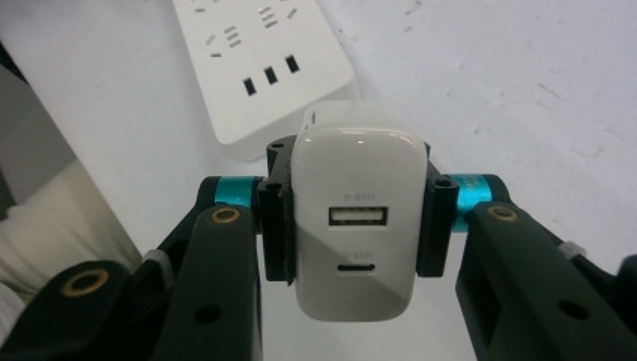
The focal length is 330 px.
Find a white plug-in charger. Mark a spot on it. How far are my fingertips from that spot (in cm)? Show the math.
Where the fingertips would meet: at (343, 199), depth ≈ 11.2 cm
White plug-in charger: at (359, 155), depth ≈ 8.0 cm
Ahead = object depth − fingertip depth = 8.0 − 11.2 = -3.2 cm
Right of the fingertips ≈ 0.1 cm
Down from the fingertips ≈ -1.3 cm
Straight-line distance = √(ahead² + right² + down²) = √((-3.2)² + 0.1² + (-1.3)²) = 3.5 cm
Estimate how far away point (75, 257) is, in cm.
38.9
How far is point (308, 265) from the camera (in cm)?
9.1
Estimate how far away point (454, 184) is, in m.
0.086
